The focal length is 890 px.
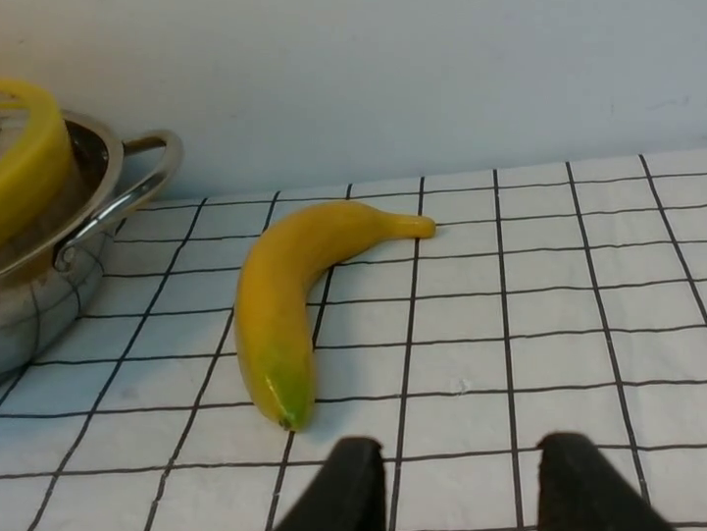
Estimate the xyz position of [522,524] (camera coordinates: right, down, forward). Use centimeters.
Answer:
(6.3, 9.7, 32.7)

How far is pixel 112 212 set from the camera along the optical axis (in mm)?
436

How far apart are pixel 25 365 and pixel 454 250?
0.234 meters

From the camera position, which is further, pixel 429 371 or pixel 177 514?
pixel 429 371

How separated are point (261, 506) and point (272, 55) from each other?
30.3 cm

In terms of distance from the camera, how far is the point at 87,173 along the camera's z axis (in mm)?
514

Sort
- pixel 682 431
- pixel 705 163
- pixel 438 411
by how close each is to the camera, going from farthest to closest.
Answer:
pixel 705 163, pixel 438 411, pixel 682 431

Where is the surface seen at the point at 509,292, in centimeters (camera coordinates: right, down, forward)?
(8.2, 1.4, 46.1)

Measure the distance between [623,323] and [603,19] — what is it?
0.684ft

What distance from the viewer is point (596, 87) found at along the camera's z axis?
1.821 ft

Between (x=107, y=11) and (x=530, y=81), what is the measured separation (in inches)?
10.27

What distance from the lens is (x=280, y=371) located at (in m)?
0.387

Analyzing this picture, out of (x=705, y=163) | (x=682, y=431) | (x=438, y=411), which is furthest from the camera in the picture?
(x=705, y=163)

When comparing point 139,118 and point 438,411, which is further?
point 139,118

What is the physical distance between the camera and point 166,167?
0.450m

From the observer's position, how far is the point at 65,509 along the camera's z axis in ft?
1.231

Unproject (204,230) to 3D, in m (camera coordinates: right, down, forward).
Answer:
(-0.094, -0.022, 0.575)

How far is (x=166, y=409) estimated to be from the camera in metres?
0.422

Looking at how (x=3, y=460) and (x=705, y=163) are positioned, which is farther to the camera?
(x=705, y=163)

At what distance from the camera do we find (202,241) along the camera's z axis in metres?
0.559

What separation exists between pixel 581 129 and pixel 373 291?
0.640 feet

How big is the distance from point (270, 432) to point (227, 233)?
19.8 centimetres

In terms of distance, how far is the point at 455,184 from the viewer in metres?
0.580
